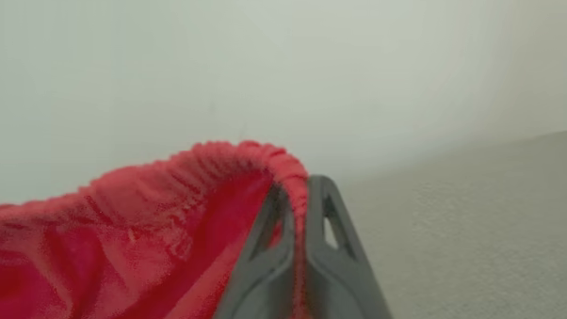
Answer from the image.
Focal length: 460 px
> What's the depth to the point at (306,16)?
About 53 centimeters from the camera.
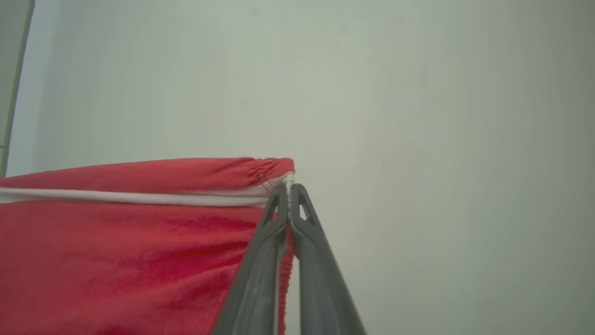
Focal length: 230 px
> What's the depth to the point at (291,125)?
About 51 centimeters from the camera.
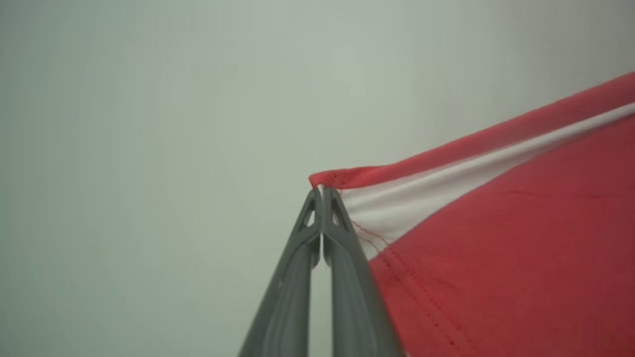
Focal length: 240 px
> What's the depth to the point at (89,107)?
About 42 centimeters from the camera.
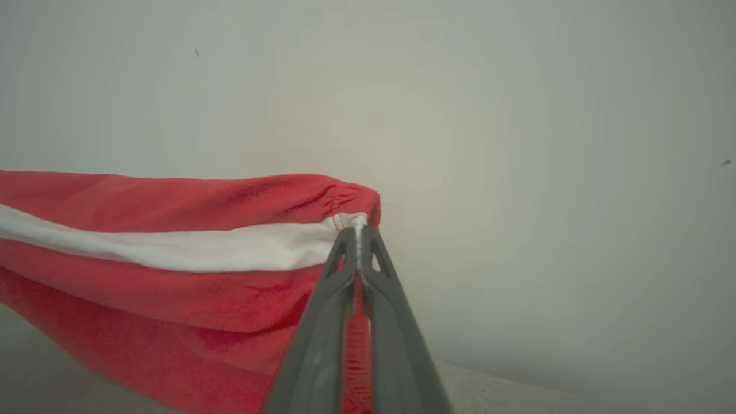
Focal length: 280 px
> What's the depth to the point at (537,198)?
About 33 centimeters from the camera.
